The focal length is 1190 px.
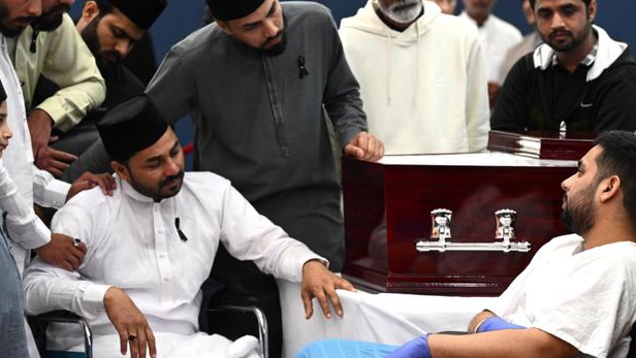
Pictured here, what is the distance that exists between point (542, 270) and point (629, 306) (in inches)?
13.9

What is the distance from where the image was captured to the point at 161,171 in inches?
154

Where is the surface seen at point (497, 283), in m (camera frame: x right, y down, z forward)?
(0.56, 0.33, 3.69)

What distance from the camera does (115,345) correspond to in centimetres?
381

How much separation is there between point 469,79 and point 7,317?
7.14 ft

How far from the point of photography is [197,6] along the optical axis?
887 centimetres

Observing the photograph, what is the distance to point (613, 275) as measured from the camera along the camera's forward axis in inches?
113

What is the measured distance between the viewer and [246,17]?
3975 millimetres

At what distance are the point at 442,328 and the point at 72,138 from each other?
65.2 inches

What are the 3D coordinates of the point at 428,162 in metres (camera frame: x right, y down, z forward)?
(0.35, -0.05, 3.72)

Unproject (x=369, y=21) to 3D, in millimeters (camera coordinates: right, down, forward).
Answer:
(200, -619, 4662)

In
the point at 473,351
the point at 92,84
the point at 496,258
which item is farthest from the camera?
the point at 92,84

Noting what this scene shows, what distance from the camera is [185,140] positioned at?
8.81 meters

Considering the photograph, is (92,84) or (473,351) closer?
(473,351)

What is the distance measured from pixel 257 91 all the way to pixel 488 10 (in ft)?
16.3

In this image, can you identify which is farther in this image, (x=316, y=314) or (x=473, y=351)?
(x=316, y=314)

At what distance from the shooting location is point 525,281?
3.25 m

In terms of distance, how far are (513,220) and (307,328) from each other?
2.48 ft

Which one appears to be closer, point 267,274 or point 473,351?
point 473,351

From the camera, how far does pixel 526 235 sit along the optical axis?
12.1ft

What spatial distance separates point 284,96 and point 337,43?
289 millimetres

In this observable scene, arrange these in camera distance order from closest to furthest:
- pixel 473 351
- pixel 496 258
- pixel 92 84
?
1. pixel 473 351
2. pixel 496 258
3. pixel 92 84

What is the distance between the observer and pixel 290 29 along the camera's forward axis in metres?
4.16
